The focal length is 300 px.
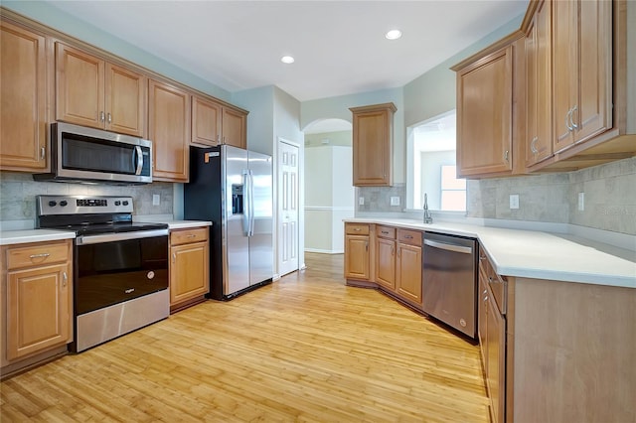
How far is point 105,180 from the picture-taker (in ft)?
8.75

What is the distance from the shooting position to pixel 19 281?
197 cm

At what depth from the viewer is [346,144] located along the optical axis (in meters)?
7.10

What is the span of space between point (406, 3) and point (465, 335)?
281cm

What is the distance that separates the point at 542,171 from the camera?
222 cm

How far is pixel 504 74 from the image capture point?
2.39 meters

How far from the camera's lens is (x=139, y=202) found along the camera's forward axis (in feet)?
10.9

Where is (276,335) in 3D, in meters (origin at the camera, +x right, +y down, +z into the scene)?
(-0.35, 1.06, 2.59)

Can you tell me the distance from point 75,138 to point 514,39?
139 inches

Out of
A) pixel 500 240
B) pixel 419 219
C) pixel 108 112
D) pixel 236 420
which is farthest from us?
pixel 419 219

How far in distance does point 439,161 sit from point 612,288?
7878mm

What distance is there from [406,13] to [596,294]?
8.44 feet

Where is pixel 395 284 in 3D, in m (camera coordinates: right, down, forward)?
(0.88, 0.84, 3.46)

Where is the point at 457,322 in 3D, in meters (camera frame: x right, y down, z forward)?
(1.16, 0.92, 2.52)

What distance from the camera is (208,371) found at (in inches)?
79.7

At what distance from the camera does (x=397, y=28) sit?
9.43 ft

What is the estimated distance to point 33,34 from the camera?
222cm

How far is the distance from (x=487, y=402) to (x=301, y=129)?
4365 millimetres

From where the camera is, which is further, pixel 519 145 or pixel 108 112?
pixel 108 112

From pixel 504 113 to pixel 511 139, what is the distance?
0.22m

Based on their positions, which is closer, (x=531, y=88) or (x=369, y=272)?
(x=531, y=88)

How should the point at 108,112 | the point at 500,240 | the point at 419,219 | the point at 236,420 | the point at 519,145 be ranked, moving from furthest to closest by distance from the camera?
the point at 419,219 → the point at 108,112 → the point at 519,145 → the point at 500,240 → the point at 236,420

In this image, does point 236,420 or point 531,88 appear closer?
point 236,420
